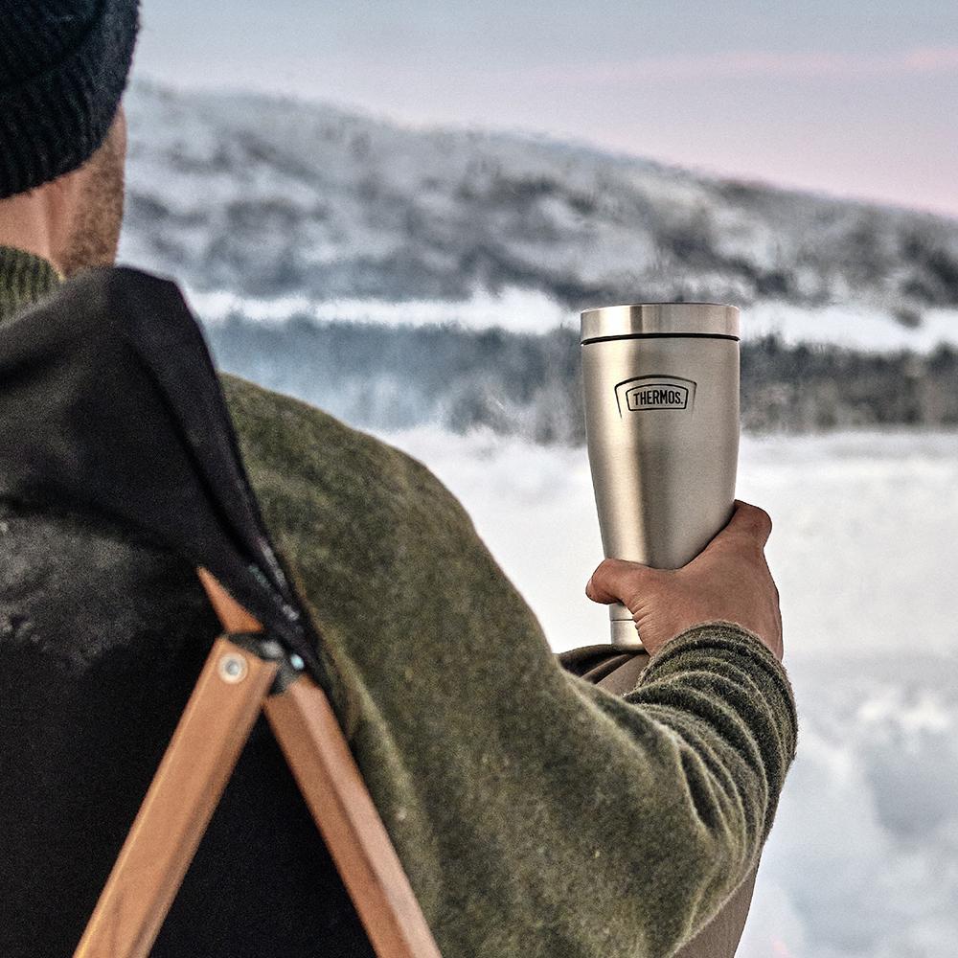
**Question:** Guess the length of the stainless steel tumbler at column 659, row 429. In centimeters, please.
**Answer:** 19.5

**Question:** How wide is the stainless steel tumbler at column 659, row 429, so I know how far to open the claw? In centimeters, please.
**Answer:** 8.5

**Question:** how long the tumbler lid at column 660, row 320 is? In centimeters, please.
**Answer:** 8.6

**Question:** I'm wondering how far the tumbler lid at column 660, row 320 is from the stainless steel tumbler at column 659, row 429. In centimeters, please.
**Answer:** 6.2

